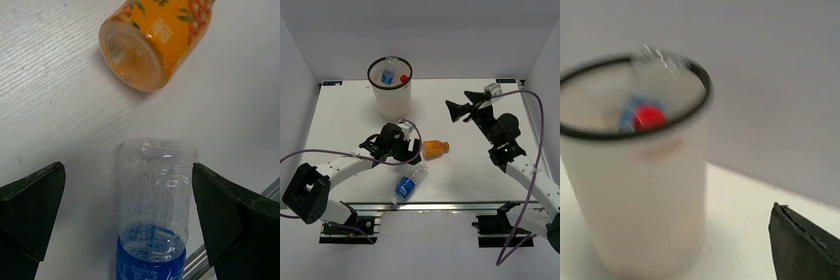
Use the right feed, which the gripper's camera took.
In the real world, the longest dimension of the white bin @ 636,184 is about twenty-nine centimetres.
The white bin @ 636,184 is roughly sixteen centimetres across.
In this image, the depth of the white bin @ 636,184 is roughly forty-five centimetres.
In this image, the depth of the red cap @ 647,120 is roughly forty-two centimetres.
